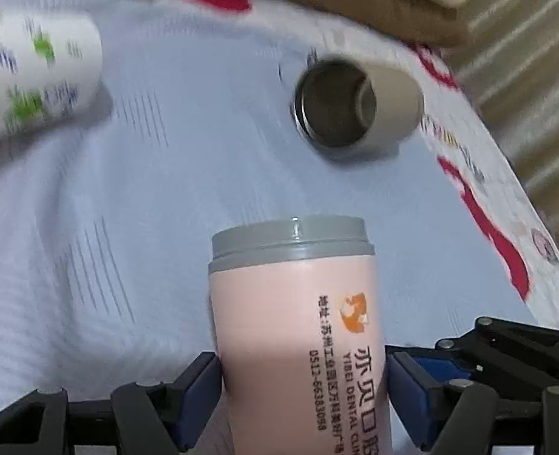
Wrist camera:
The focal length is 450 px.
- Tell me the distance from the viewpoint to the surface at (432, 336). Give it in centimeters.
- It's roughly 30.2 cm from the lens.
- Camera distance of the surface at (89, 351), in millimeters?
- The camera is 164 mm from the surface at (89, 351).
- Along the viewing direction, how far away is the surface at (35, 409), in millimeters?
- Roughly 83 mm.
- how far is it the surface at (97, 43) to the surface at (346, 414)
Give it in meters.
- About 0.192 m, straight-line.
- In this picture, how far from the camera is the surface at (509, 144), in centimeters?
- I'd say 101.9 cm.
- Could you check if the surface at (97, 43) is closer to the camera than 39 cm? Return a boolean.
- True
